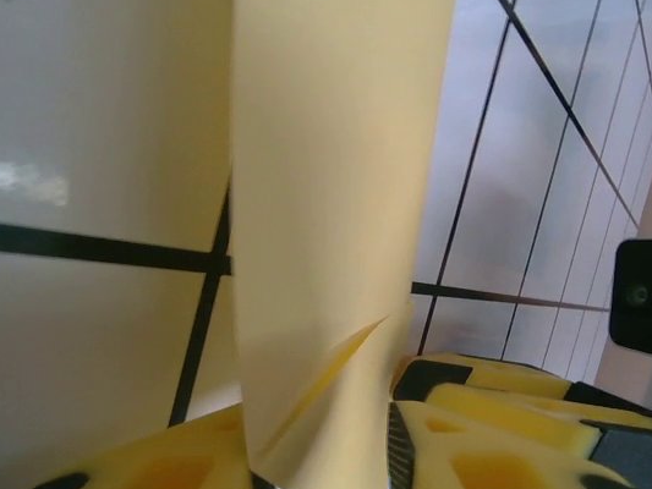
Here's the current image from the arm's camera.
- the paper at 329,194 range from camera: 10.2 centimetres
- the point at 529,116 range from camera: 20.4 centimetres
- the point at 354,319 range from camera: 11.5 centimetres
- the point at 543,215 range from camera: 25.2 centimetres
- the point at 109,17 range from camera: 6.8 centimetres
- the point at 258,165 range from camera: 8.5 centimetres
